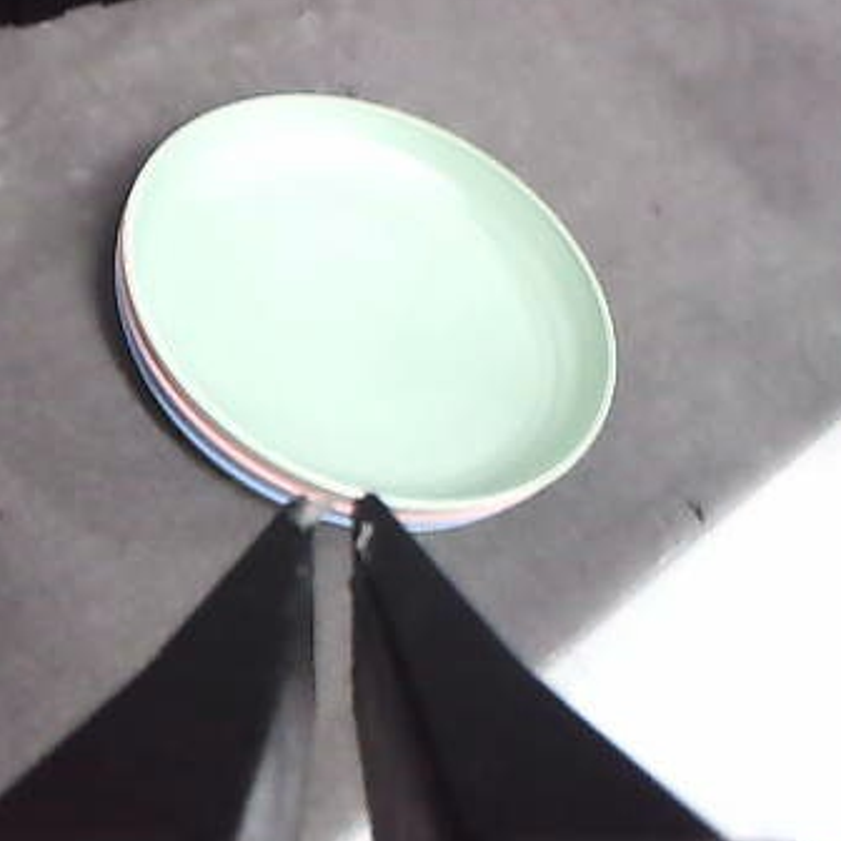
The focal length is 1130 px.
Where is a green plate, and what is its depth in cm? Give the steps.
Location: (361, 296)
Edge pixels: (134, 185), (602, 419)
Apparent size = √((602 - 134)² + (419 - 185)²) = 523 px
Physical size ≈ 20.6 cm
Distance from the camera = focal length × physical size / apparent size = 1130 × 20.6 / 523 = 44.5 cm
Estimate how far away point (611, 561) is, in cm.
45.3
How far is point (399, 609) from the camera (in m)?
0.095
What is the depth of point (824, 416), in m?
0.531
